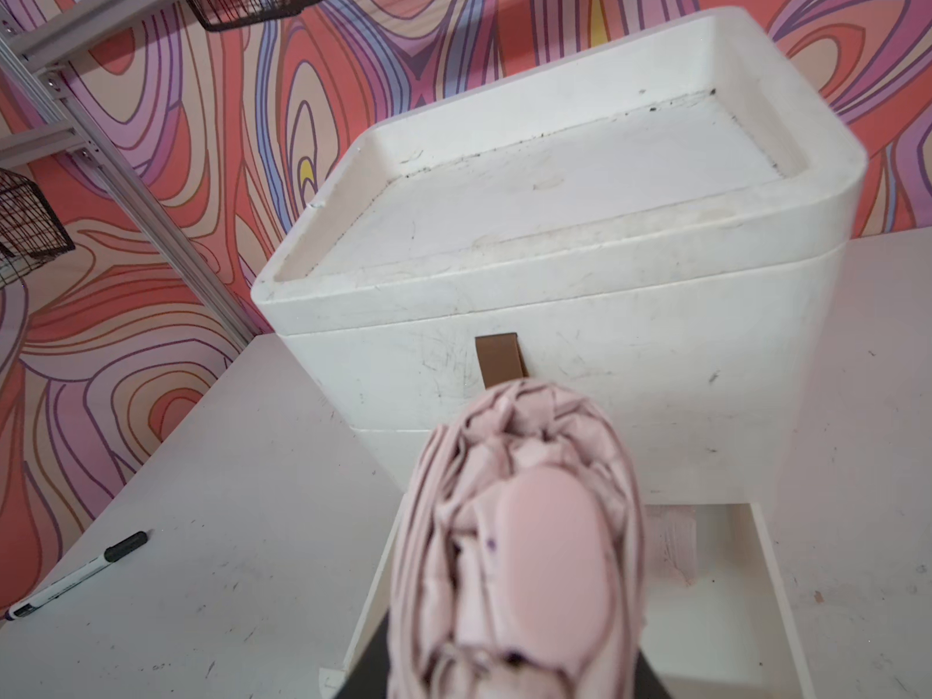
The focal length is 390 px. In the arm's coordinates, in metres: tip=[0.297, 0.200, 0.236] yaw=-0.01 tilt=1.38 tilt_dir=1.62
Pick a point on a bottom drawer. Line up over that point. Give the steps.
Bottom drawer: pixel (720, 642)
Spot straight below the gripper: (503, 572)
Gap right in the image ≈ 0.080 m
Gap up in the image ≈ 0.048 m (measured in the arm's xy plane; from this camera angle, the point appears below the landing spot)
Image right, in the arm's axes = (cos(yaw), sin(yaw)) = (cos(-0.01), sin(-0.01)) = (1.000, -0.010)
Image up, in the arm's axes = (-sin(yaw), cos(yaw)) = (0.010, 1.000)
Move = gap right × image right + gap up × image up = 0.080 × (1.000, -0.010) + 0.048 × (0.010, 1.000) = (0.080, 0.047) m
Target = tip + move = (0.297, 0.200) + (0.080, 0.047) = (0.377, 0.247) m
Distance to move = √(0.080² + 0.047²) = 0.093 m
Already lined up (within 0.02 m)? 0.093 ≥ 0.02, so no
